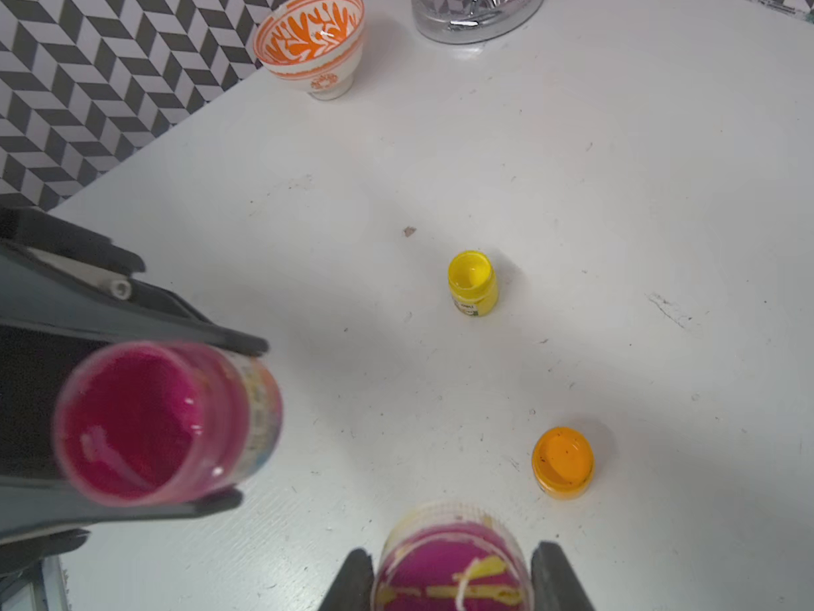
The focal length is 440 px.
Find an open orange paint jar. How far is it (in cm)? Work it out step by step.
Pixel: (561, 461)
Endpoints: (531, 463), (594, 463)
Apparent size = 594 - 531 = 63 px
Real size ~ 3.3 cm
Distance = focal length * real size / apparent size = 440 * 3.3 / 63 = 23.0 cm
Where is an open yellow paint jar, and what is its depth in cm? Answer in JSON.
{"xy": [472, 282], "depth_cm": 31.1}
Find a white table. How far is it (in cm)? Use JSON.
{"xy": [724, 315], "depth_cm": 29.3}
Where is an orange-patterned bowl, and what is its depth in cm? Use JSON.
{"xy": [309, 33], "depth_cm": 46.6}
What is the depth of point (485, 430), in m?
0.283
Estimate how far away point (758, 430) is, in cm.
25.8
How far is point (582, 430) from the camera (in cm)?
27.3
